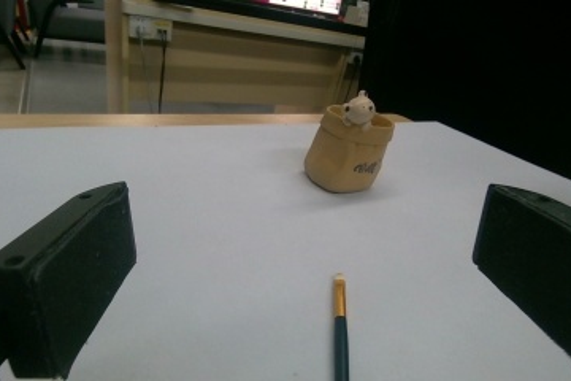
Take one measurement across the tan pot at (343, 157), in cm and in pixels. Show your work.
Physical size ≈ 7.6 cm
Edges: (314, 138), (381, 162)
Apparent size = √((381 − 314)² + (162 − 138)²) = 71 px
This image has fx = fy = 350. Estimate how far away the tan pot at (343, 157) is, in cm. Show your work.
Depth = focal length × physical size ÷ apparent size = 350 × 7.6 ÷ 71 = 37.5 cm
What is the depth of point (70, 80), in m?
2.762
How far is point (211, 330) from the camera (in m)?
0.197
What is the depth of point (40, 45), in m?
3.174
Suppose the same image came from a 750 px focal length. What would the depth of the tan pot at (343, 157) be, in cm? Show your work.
Depth = focal length × physical size ÷ apparent size = 750 × 7.6 ÷ 71 = 80.3 cm
